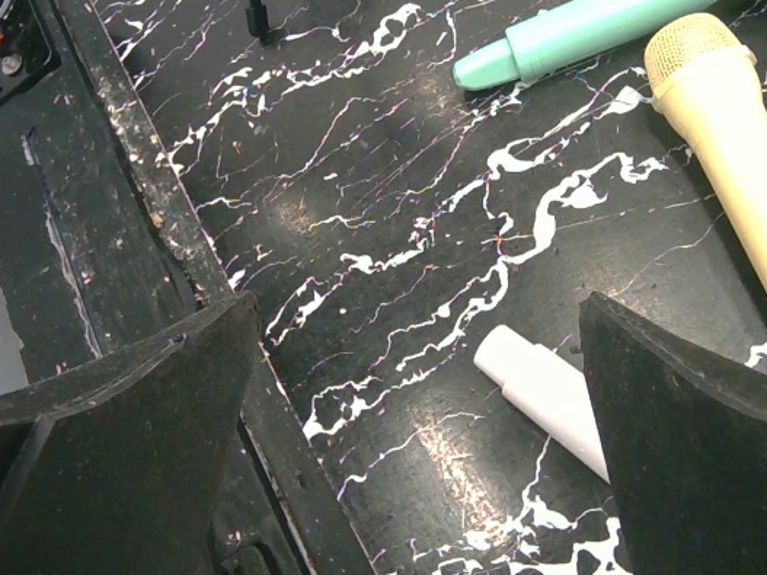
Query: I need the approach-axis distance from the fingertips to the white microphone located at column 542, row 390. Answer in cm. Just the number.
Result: 3.2
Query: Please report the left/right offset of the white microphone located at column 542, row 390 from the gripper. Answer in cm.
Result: 5.7 right
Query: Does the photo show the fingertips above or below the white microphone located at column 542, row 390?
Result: above
